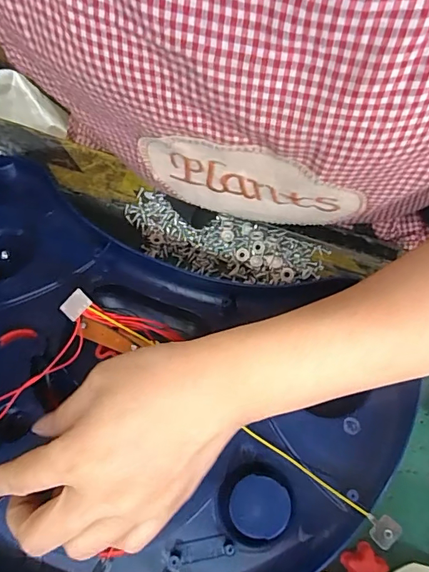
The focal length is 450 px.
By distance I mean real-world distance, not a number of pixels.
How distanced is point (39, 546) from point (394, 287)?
20.7 centimetres

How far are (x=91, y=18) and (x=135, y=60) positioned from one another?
2.2 cm

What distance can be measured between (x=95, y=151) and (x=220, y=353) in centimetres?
24.5

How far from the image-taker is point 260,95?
0.596ft

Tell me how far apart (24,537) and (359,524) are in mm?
165

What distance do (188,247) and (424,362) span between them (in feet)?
0.627

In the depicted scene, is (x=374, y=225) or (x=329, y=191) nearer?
(x=329, y=191)

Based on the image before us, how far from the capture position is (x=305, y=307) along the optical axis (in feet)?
0.735

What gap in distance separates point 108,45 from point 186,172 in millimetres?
92

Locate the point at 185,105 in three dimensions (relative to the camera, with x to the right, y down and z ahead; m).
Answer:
(-0.013, -0.080, 0.205)

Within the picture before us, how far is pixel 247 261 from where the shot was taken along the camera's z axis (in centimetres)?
34.0

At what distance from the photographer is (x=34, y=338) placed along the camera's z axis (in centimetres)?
28.3

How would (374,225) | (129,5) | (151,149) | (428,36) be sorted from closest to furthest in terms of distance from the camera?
(428,36) → (129,5) → (151,149) → (374,225)

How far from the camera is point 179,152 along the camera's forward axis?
249mm

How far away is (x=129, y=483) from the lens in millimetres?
204

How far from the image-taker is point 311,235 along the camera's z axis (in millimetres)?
347

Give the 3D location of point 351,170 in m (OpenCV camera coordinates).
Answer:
(0.062, -0.052, 0.205)

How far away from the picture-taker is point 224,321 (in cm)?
29.6

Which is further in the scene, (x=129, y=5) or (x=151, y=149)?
(x=151, y=149)

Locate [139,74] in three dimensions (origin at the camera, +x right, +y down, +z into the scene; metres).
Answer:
(-0.032, -0.091, 0.199)

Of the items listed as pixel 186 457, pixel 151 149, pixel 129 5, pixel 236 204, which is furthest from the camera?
pixel 236 204

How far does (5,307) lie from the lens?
0.966ft

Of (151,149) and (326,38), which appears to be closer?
(326,38)
